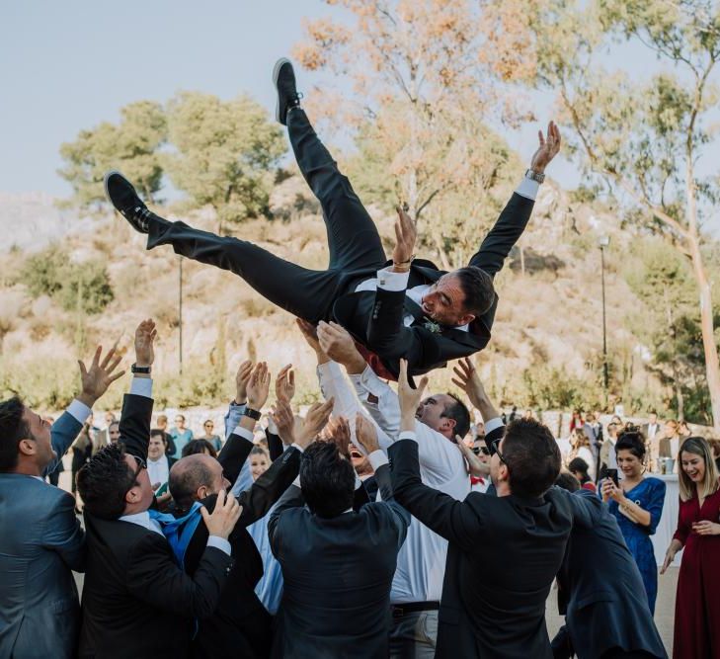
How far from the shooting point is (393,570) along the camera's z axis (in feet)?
11.8

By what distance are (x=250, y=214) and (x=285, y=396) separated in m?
48.4

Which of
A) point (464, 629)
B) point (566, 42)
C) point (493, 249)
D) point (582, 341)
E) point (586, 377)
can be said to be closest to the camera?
point (464, 629)

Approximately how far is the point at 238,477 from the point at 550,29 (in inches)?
975

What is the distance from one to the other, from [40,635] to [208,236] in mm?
2527

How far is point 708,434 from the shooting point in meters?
25.5

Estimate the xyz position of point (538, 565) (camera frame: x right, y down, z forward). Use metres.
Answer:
(0.68, 0.90, 3.52)

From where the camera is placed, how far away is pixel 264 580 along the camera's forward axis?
13.9 ft

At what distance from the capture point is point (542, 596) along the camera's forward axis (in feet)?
11.9

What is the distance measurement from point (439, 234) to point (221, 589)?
25.8 meters

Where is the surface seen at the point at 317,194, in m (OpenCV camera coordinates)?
(-0.27, -0.85, 5.82)

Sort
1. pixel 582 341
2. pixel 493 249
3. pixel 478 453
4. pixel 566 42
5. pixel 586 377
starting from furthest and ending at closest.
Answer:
pixel 582 341 > pixel 586 377 > pixel 566 42 > pixel 478 453 > pixel 493 249

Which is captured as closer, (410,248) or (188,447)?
(410,248)

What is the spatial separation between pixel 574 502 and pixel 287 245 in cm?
4558

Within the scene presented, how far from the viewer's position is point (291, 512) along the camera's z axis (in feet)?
12.0

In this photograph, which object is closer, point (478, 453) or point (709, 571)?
point (709, 571)

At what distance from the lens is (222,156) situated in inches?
2012

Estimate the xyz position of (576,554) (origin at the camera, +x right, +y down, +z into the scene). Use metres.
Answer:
(1.00, 1.04, 4.29)

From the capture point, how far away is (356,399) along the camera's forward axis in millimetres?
4770

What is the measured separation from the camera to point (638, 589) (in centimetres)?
428

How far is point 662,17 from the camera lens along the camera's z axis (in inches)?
1008

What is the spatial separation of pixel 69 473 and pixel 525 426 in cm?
2037

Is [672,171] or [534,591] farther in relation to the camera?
[672,171]
